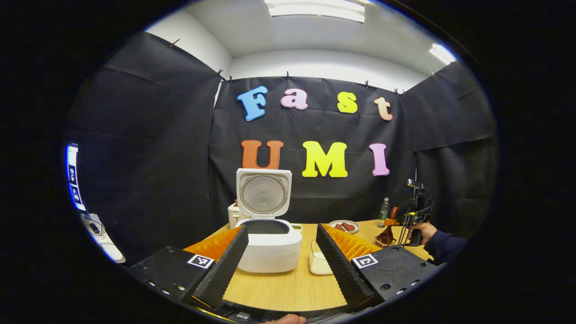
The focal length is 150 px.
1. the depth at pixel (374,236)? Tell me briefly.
Approximately 23.9 inches.
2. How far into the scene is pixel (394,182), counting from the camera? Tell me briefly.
It's 39.4 inches away.
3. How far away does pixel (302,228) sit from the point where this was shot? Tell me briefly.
Estimated at 32.6 inches.
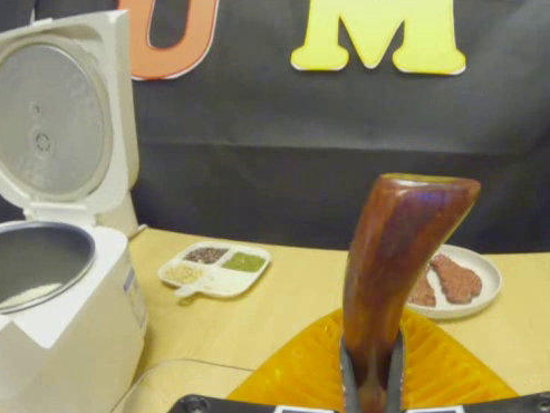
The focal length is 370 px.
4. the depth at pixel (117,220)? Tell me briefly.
Approximately 26.0 inches.
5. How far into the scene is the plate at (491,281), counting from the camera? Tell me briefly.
It's 18.2 inches away.
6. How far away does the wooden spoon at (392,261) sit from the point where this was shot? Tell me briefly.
Estimated at 3.4 inches.
